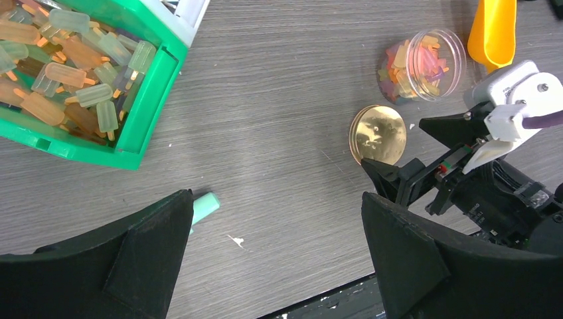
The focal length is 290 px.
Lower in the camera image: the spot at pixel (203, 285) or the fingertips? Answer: The spot at pixel (203, 285)
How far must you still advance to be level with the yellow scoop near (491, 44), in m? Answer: 0.306m
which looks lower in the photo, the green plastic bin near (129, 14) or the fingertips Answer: The fingertips
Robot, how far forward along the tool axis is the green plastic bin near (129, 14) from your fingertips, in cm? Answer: 13.5cm
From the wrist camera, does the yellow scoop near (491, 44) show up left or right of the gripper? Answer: Right
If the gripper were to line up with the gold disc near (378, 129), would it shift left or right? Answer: Right
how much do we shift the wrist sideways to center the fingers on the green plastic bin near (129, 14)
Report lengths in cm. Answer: Left by 10.9cm
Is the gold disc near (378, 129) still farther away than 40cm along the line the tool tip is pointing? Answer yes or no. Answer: No
